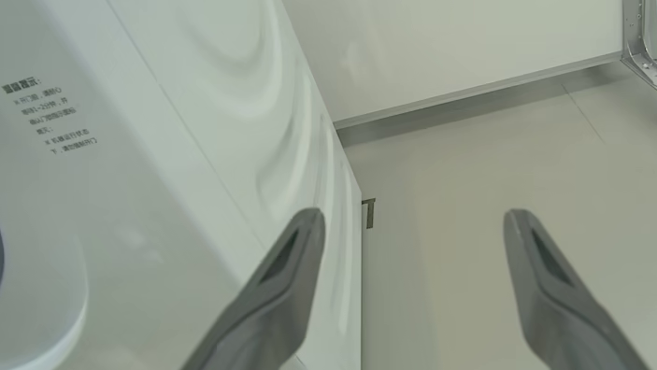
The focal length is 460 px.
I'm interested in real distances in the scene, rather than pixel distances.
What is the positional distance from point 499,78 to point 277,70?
0.521m

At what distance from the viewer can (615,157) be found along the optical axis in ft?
2.395

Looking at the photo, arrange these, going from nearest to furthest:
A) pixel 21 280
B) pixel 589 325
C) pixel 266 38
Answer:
pixel 589 325 < pixel 21 280 < pixel 266 38

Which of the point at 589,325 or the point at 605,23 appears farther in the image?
the point at 605,23

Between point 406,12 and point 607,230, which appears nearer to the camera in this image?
point 607,230

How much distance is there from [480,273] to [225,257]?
43.1 centimetres

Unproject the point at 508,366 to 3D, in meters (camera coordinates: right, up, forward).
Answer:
(0.216, -0.219, 0.513)

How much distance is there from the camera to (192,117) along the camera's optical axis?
13.72 inches

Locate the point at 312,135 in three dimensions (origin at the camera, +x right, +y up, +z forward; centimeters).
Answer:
(-2.0, 6.7, 64.2)

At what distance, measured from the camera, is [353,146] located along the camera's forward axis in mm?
1069

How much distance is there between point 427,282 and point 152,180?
0.472 metres

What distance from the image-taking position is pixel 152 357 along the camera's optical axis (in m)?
0.408

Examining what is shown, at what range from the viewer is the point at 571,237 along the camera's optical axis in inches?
24.81

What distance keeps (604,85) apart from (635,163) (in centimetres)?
28.8

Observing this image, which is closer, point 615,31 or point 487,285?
point 487,285

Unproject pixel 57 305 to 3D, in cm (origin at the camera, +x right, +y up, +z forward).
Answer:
(-21.9, -9.8, 39.7)

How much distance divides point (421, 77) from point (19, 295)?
0.736m

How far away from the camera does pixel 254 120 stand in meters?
0.464

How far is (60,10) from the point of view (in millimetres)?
256

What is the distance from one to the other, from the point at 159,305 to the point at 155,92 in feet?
0.532

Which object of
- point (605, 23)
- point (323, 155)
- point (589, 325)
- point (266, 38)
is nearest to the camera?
point (589, 325)

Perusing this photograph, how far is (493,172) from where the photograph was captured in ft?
2.688

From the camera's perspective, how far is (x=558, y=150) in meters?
0.800
